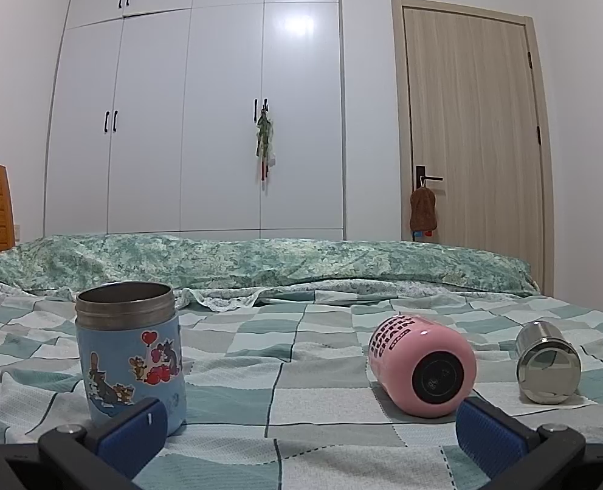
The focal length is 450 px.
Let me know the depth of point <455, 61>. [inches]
Estimated at 94.0 in.

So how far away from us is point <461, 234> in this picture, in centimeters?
That's 236.0 cm.

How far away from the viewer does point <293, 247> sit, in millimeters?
Maybe 1245 mm.

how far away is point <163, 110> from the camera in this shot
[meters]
Looks like 2.375 m.

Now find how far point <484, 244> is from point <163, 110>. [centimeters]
It's about 191.2 cm.

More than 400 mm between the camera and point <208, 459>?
no

